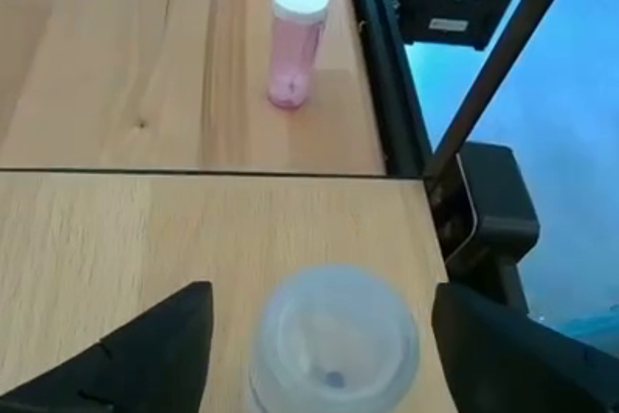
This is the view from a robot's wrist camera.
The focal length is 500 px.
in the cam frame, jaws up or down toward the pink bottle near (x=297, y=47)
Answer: up
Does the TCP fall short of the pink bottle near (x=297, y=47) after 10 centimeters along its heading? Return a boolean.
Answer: true
